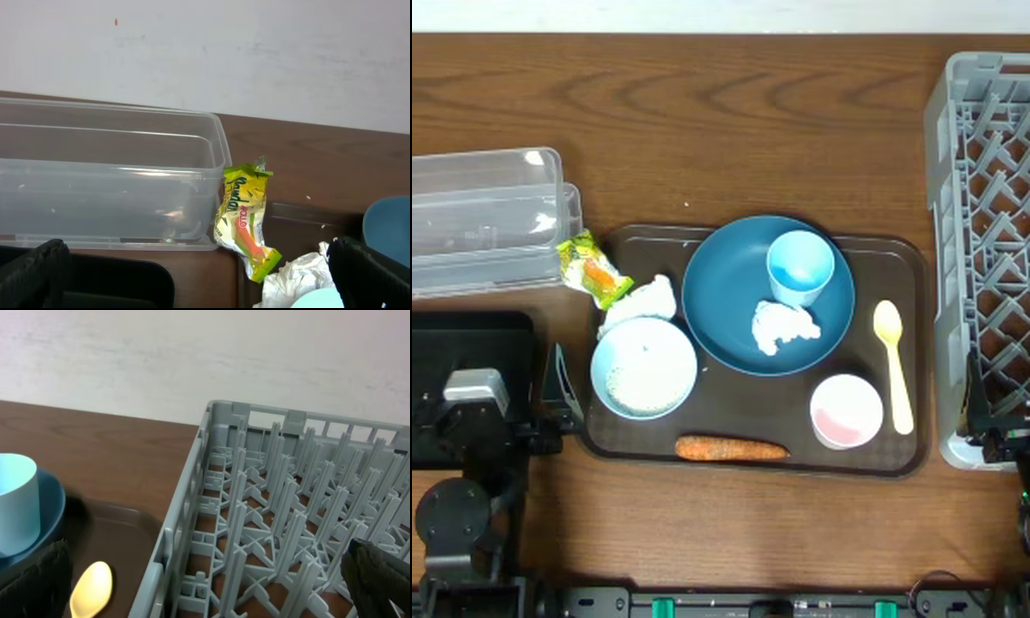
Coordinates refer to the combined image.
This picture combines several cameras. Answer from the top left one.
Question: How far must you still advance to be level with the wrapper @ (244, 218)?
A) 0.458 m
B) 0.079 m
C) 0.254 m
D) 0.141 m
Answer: D

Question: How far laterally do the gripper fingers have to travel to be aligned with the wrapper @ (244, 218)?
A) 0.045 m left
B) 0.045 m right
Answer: B

